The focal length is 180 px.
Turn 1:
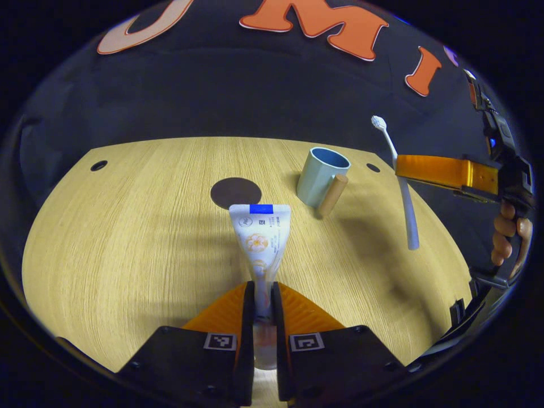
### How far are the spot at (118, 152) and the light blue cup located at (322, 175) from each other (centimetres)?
~51.2 centimetres

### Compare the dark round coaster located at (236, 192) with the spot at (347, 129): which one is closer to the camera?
The dark round coaster located at (236, 192) sits closer.

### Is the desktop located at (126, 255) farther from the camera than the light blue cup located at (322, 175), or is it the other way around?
The light blue cup.

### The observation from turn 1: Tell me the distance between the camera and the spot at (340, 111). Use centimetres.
45.7 centimetres from the camera.

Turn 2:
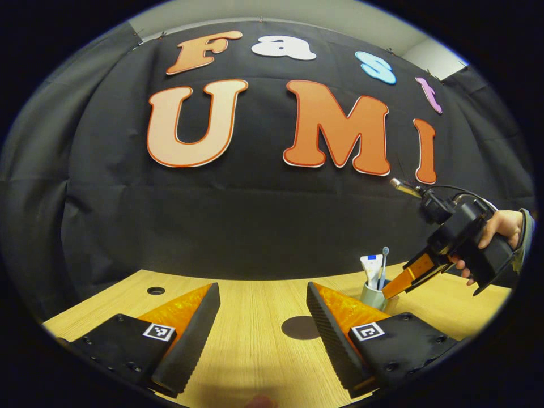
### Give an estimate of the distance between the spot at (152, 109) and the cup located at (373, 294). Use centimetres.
Looks like 87.1 centimetres.

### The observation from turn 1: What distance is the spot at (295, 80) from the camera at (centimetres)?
Maybe 35.6 centimetres.

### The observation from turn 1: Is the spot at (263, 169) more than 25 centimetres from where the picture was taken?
yes

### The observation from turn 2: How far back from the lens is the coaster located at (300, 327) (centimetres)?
Roughly 31.4 centimetres from the viewpoint.

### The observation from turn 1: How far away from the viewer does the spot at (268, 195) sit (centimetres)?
Close to 32.9 centimetres.

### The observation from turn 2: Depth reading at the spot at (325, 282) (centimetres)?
Around 55.2 centimetres.

